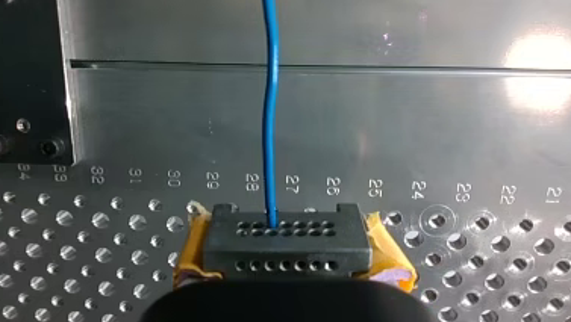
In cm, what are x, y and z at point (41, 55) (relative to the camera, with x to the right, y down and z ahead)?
(-11.5, -5.0, 21.6)

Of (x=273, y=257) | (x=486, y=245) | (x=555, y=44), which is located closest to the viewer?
(x=273, y=257)

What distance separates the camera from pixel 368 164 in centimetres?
21.7

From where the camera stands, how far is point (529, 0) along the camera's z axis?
192 millimetres

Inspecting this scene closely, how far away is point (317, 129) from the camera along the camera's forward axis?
21.5 cm

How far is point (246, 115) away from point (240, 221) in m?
0.099

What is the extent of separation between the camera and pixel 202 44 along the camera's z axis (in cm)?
21.0

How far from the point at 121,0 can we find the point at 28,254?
14.7 cm

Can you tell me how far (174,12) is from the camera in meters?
0.208

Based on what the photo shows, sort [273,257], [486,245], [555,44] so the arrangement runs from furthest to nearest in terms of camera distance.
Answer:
[486,245] → [555,44] → [273,257]

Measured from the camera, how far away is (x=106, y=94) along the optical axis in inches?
8.70

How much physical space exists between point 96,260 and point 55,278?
28 millimetres

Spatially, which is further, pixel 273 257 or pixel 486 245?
pixel 486 245

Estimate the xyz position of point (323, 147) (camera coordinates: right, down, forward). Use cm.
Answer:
(1.8, -0.6, 21.7)

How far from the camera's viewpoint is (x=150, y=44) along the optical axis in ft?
0.698

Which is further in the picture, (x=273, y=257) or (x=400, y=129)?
(x=400, y=129)

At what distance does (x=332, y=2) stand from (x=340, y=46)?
0.74 inches

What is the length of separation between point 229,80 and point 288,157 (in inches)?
1.81

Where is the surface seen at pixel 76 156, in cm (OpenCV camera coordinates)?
(-10.5, -0.2, 22.7)

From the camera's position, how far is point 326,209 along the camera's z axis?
22.4cm

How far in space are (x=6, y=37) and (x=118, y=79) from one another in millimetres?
56

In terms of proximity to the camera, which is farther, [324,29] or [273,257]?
[324,29]

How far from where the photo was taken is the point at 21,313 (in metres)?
0.258
